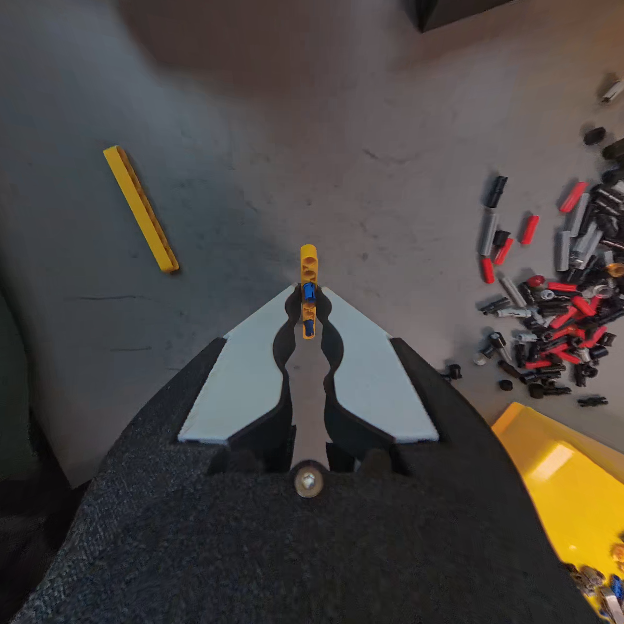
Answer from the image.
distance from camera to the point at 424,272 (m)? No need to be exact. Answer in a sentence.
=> From the look of it, the point at 424,272 is 0.16 meters from the camera.
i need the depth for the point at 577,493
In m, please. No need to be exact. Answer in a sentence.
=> From the look of it, the point at 577,493 is 0.21 meters from the camera.
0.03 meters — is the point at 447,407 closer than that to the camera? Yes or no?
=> No
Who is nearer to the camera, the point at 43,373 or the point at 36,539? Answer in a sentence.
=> Of the point at 43,373 and the point at 36,539, the lower depth value goes to the point at 43,373.
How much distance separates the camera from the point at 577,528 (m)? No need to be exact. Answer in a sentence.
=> The picture puts the point at 577,528 at a depth of 0.22 meters.
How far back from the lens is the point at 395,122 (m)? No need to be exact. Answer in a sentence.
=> Looking through the camera, the point at 395,122 is about 0.14 meters away.
